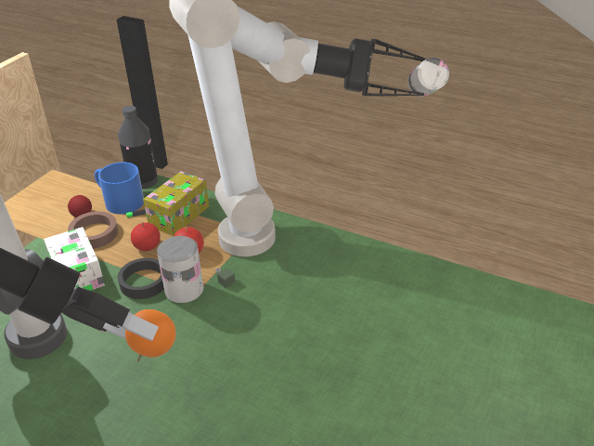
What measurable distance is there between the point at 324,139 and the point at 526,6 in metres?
2.275

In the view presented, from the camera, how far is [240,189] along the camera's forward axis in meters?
1.323

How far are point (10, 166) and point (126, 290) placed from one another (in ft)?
2.008

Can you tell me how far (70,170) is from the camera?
3.241m

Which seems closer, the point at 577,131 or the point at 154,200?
the point at 154,200

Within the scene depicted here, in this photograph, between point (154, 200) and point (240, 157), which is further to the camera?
point (154, 200)

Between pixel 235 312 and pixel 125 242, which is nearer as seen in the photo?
pixel 235 312

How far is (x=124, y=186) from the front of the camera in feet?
4.890

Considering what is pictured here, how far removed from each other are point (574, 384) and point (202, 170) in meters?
2.326

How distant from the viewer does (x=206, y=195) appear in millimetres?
1521

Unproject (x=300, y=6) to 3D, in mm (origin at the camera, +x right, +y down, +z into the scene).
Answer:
(23, -1529, 4870)

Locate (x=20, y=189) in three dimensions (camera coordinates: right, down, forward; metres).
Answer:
(-0.702, -0.086, 1.748)

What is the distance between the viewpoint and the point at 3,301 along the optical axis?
1115 mm

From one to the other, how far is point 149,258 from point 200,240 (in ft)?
0.351

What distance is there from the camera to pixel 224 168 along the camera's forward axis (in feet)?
4.264

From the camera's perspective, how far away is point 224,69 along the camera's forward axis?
1168 millimetres

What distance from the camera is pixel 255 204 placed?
4.396 ft
